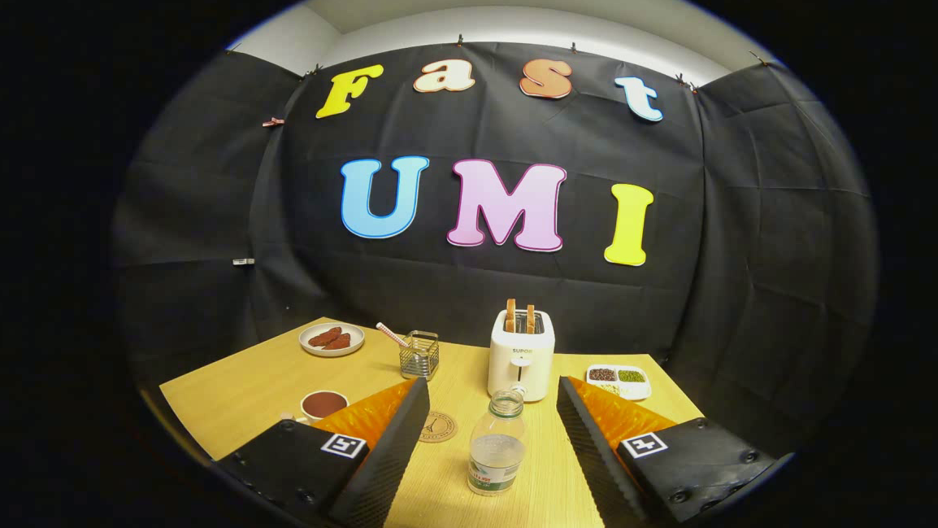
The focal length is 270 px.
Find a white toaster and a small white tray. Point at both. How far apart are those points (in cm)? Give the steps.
White toaster: at (520, 350), depth: about 45.1 cm
Small white tray: at (632, 390), depth: about 48.0 cm
Difference across the image: about 29.4 cm
Depth difference = 48.0 - 45.1 = 2.9 cm
Total distance = sqrt(difference across the image^2 + depth difference^2) = sqrt(29.4^2 + 2.9^2) = 29.5 cm
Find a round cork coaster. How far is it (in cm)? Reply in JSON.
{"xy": [441, 427], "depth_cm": 37.3}
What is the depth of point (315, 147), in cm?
77.9
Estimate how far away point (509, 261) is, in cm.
79.5
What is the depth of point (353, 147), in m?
0.776
